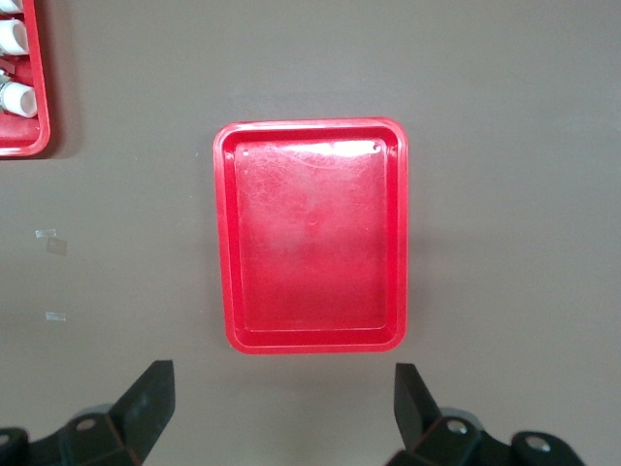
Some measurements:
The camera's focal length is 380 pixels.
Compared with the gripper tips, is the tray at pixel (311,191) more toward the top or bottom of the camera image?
Top
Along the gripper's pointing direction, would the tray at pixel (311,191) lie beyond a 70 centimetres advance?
No
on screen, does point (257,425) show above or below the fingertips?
Below
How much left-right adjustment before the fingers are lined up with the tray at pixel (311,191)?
0.5 inches right
